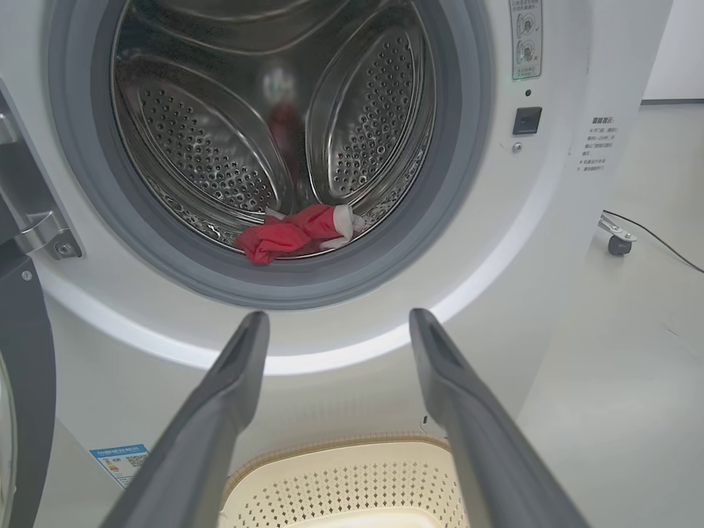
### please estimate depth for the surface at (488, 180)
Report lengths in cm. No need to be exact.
I'd say 32 cm.

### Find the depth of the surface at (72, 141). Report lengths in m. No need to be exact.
Close to 0.23 m.

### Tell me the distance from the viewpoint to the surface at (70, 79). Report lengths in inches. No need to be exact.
That's 9 in.

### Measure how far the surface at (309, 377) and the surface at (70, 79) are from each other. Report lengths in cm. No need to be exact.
That's roughly 29 cm.

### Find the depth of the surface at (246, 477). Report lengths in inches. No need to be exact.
It's about 13 in away.

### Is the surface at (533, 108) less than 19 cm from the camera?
nope

